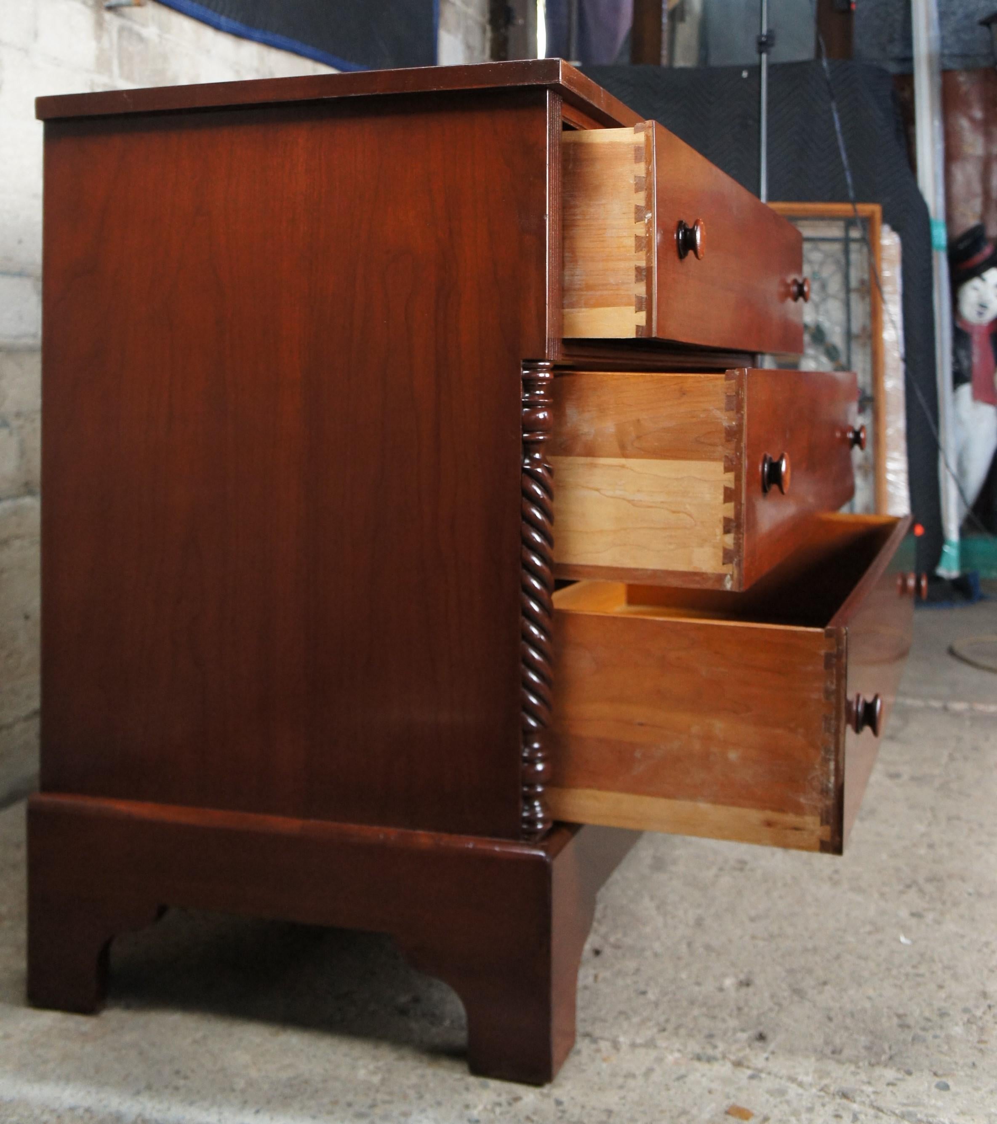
Question: What distance is the wooden chest of drawers @ (422, 525) from the camera at, in metres? No need to be exact. Format: JSON
Answer: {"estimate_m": 1.6}

Question: What's the distance to the spiral carved column @ (537, 595) from the camera position, in metres? No need to be exact. Format: JSON
Answer: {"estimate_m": 1.6}

Question: does pixel (59, 944) sit further than 4 m away from the lens
Format: JSON
Answer: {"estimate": false}

Question: How far from the camera would you say pixel (612, 401) is, in metres? No need to be exact. Format: JSON
Answer: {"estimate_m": 1.6}

Question: If I'm looking through this camera, how far away is pixel (500, 682), in metres? No need to be exact. Format: JSON
Answer: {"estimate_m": 1.6}

Question: what depth is pixel (301, 898) at
In metres, please. No need to be exact. Format: JSON
Answer: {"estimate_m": 1.7}

Question: How far would I have to move to get from pixel (301, 898) to the spiral carved column @ (537, 595) in a straight line, in metres? No need to be exact. Format: JSON
Answer: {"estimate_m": 0.4}

